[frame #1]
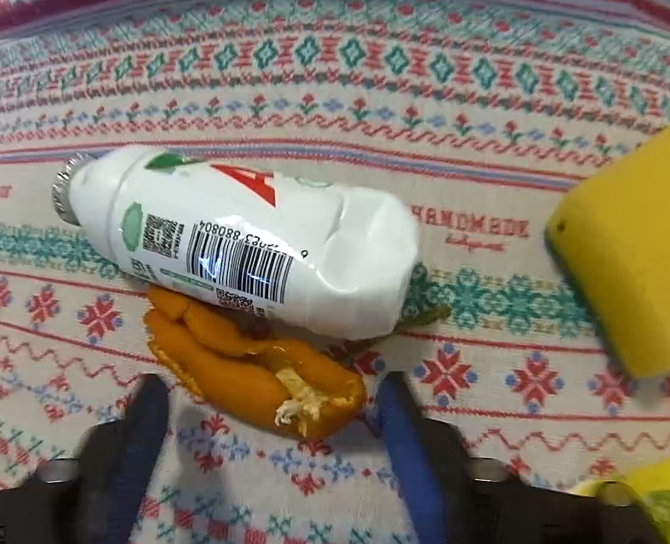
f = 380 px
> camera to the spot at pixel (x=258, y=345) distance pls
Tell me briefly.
10.3 cm, roughly.
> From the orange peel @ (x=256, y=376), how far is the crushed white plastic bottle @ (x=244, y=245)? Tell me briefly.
Approximately 3.5 cm.
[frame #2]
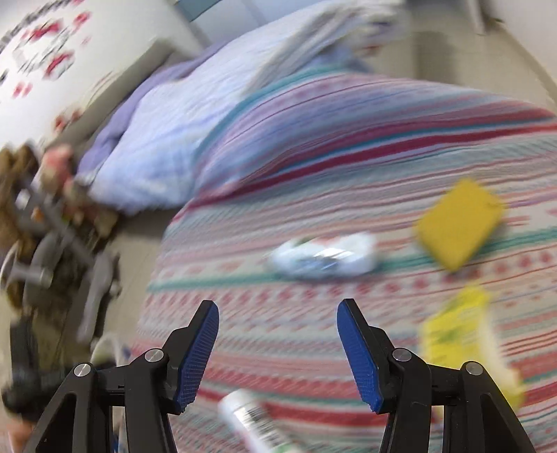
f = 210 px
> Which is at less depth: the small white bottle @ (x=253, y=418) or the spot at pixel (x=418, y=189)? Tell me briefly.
Pretty sure it's the small white bottle @ (x=253, y=418).
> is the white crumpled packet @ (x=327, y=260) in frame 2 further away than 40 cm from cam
No.
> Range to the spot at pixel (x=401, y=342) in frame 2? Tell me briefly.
That's 16.1 cm.
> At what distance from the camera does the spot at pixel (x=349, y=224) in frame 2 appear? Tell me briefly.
Around 25.7 cm.
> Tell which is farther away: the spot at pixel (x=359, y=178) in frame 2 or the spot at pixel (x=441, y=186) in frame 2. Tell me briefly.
The spot at pixel (x=359, y=178) in frame 2 is farther.
